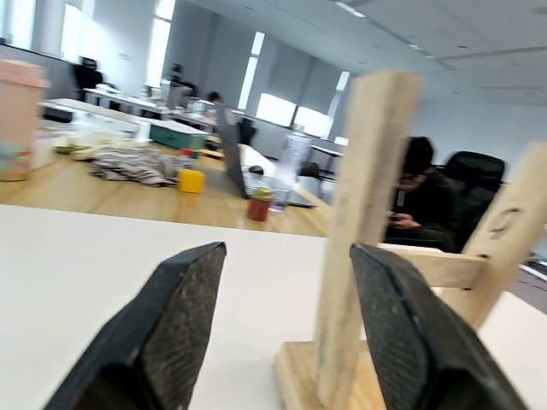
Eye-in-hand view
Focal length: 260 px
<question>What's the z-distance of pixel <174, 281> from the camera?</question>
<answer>0.064 meters</answer>
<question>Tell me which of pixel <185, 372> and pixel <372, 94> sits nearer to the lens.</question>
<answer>pixel <185, 372></answer>
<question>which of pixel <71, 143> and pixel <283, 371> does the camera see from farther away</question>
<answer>pixel <71, 143></answer>
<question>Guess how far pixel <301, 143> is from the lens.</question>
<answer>0.666 meters</answer>
